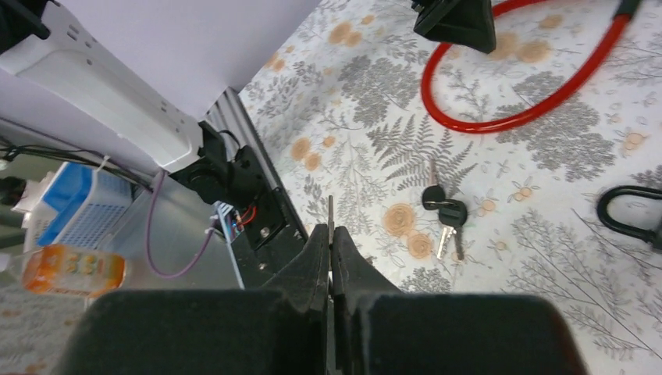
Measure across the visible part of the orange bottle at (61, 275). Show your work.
Physical size ~ 9.3 cm
Edges: (60, 294), (64, 245)
Apparent size = sqrt((64 - 60)**2 + (294 - 245)**2) = 49 px
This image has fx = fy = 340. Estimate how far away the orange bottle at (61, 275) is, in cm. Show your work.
Depth = focal length * physical size / apparent size = 340 * 9.3 / 49 = 64.5 cm
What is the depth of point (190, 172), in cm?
43.9
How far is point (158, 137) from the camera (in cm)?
39.0
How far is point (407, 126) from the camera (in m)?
0.434
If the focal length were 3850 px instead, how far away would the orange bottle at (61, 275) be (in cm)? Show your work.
Depth = focal length * physical size / apparent size = 3850 * 9.3 / 49 = 730.7 cm
